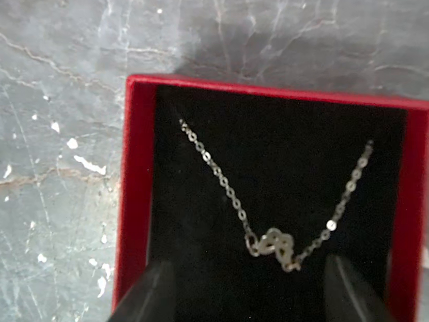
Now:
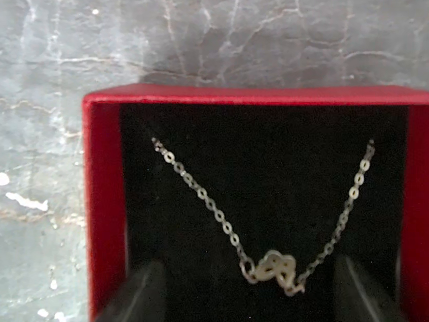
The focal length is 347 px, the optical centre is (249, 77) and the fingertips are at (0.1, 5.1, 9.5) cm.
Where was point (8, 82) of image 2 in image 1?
[85, 63]
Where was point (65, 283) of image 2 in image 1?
[113, 239]
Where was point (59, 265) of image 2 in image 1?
[110, 223]
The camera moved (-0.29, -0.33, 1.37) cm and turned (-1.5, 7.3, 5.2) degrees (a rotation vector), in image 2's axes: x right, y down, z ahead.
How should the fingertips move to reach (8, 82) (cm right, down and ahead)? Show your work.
Same point in image 1: (85, 63)
Lens distortion: small
With the camera's turn undone = (85, 63) rotated by (1.5, -7.3, -5.2) degrees = (26, 71)
Parallax in x = 26 - 8 = 18 px
Pixels from centre = 26 - 249 = -223 px
Depth = (focal length · move right - pixels from centre · move ahead) / parallax = (347 · (-0.29) - (-223) · 1.37) / 18 = (-100.63 - (-305.51)) / 18 = 204.88 / 18 = 11.4 cm
Right of the camera = (x - centre x) · depth / focal length = (8 - 249) · 11.4 / 347 = -7.9 cm
Down from the camera = (y - centre y) · depth / focal length = (82 - 77) · 11.4 / 347 = 0.2 cm
From the fingertips = (right, down, depth) - fingertips = (-7.9, 0.2, 11.4) - (0.1, 5.1, 9.5) = (-8.0, -4.9, 1.9) cm
Between the fingers? no
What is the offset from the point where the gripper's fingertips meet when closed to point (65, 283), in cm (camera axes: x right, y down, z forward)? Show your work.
Same point in image 1: (113, 239)
Lens distortion: small
With the camera's turn undone = (113, 239) rotated by (1.5, -7.3, -5.2) degrees = (77, 251)
Parallax in y = 251 - 283 = -32 px
Pixels from centre = 251 - 77 = 174 px
Depth = (focal length · move down - pixels from centre · move ahead) / parallax = (347 · (-0.33) - 174 · 1.37) / (-32) = (-114.51 - 238.38) / (-32) = -352.89 / (-32) = 11.0 cm
Right of the camera ≈ -5.8 cm
Down from the camera ≈ 6.1 cm
From the fingertips = (right, down, depth) - fingertips = (-5.8, 6.1, 11.0) - (0.1, 5.1, 9.5) = (-5.9, 1.0, 1.5) cm
Between the fingers? no
